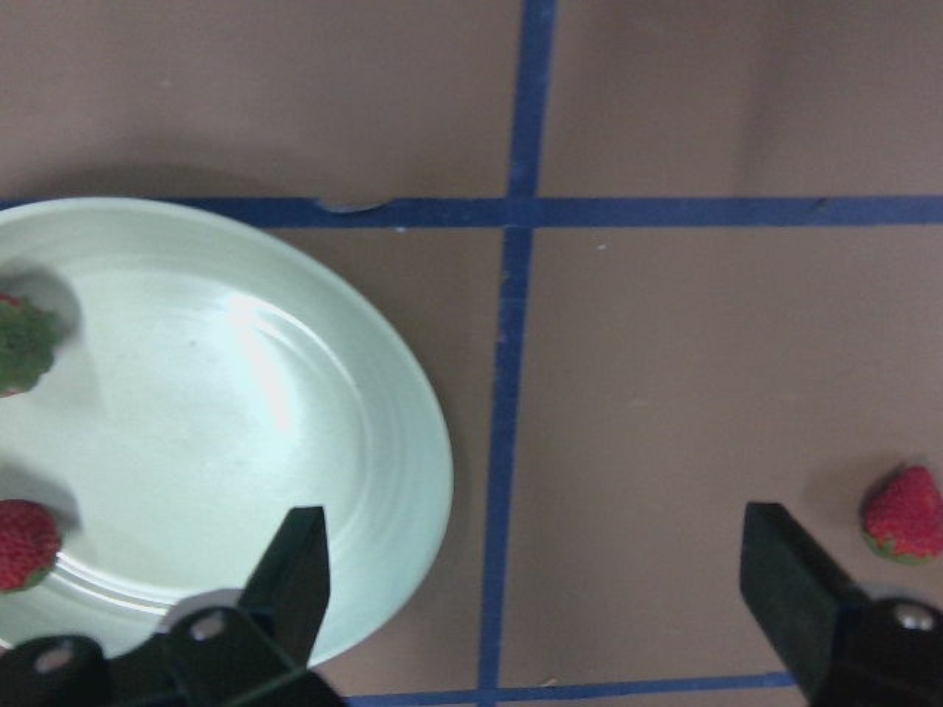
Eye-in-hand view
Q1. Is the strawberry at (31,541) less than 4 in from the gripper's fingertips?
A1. no

